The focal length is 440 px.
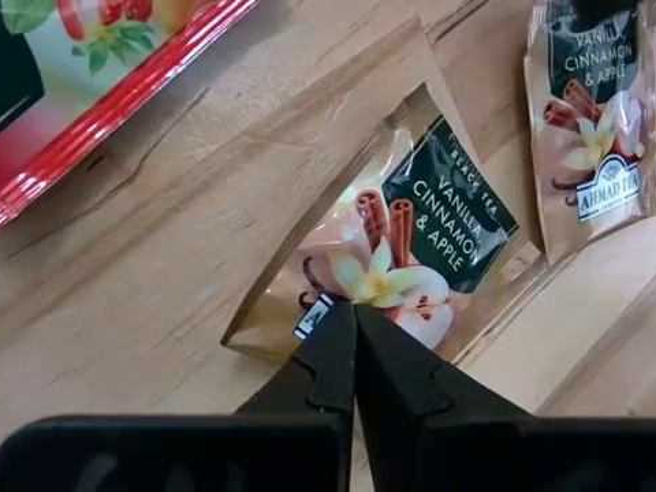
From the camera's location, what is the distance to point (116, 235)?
136 mm

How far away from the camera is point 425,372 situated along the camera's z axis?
7.0 cm

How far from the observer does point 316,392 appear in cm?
6.3

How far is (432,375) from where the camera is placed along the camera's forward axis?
6.9 cm

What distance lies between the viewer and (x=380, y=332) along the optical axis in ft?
0.283

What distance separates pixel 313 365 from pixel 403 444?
0.018 meters

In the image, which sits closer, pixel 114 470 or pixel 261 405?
pixel 114 470

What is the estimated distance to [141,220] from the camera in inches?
5.45

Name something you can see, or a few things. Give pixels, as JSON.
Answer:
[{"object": "vanilla cinnamon tea sachet", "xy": [403, 238]}]

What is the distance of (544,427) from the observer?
0.036 metres

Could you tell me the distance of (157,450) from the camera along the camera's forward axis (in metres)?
0.034

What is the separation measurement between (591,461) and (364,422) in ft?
0.191

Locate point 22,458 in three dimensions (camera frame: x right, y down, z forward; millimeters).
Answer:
(-24, 17, 33)

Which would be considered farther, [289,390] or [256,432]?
[289,390]

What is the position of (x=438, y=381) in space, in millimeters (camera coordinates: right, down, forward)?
(17, 21, 67)

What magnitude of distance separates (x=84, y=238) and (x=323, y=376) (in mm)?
100

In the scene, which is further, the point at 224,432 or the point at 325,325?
the point at 325,325
